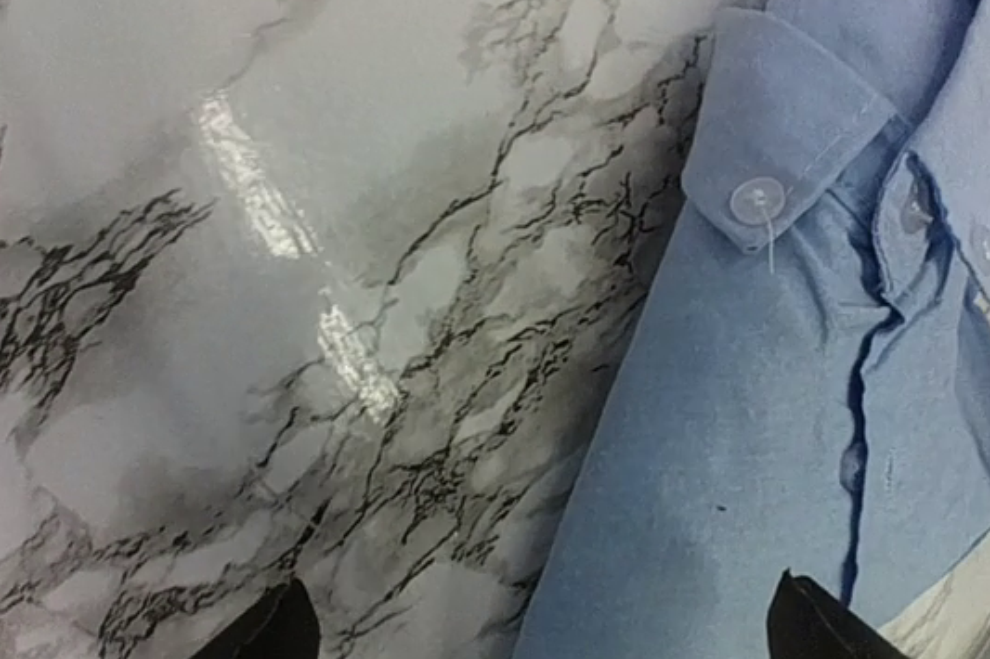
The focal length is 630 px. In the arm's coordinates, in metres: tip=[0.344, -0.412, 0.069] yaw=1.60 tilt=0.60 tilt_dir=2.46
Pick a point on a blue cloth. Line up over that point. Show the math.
Blue cloth: at (805, 418)
Going straight down, the gripper lands at: (444, 515)
Offset right in the image ≈ 0.063 m
Offset up in the image ≈ 0.026 m
Image right, in the arm's axes = (cos(yaw), sin(yaw)) = (cos(1.60), sin(1.60)) = (-0.029, 1.000)
Image up, in the arm's axes = (-sin(yaw), cos(yaw)) = (-1.000, -0.029)
Move = offset right × image right + offset up × image up = 0.063 × (-0.029, 1.000) + 0.026 × (-1.000, -0.029) = (-0.028, 0.062) m
Target = tip + move = (0.344, -0.412) + (-0.028, 0.062) = (0.316, -0.350) m
Length of the move = √((-0.028)² + 0.062²) = 0.068 m
Lined up before moving (within 0.02 m)? 0.068 ≥ 0.02, so no
